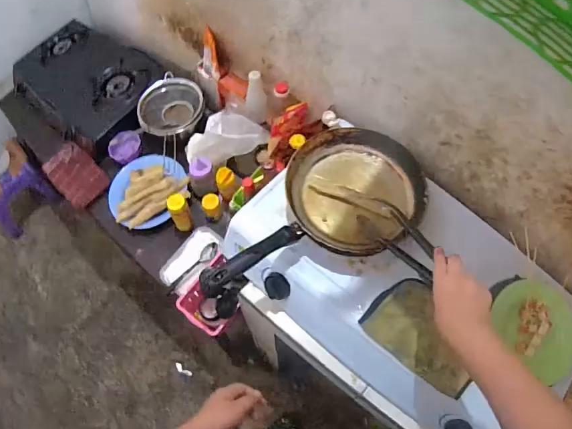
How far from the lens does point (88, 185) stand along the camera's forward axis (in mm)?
1115

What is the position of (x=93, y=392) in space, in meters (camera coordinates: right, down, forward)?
(-0.701, 0.621, 1.256)

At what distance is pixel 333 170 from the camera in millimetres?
780

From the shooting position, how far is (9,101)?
1428 mm

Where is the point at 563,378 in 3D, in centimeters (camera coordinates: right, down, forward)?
(50.0, 29.2, 57.5)

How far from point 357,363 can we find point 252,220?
1.045 feet

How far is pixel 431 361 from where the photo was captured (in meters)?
0.63

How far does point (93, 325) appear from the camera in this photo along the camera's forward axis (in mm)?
1398

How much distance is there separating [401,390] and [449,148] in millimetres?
465

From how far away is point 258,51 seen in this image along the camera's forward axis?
38.52 inches

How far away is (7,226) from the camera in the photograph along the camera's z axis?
5.180ft

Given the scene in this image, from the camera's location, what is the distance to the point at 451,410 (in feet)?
1.98

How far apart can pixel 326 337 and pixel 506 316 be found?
0.33 metres

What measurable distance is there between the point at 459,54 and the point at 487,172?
0.25 m

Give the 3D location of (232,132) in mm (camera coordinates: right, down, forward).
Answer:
(-140, -212, 1046)

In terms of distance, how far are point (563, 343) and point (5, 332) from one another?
1.85 m

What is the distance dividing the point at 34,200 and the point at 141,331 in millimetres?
790

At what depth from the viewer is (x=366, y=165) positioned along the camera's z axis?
78.4cm
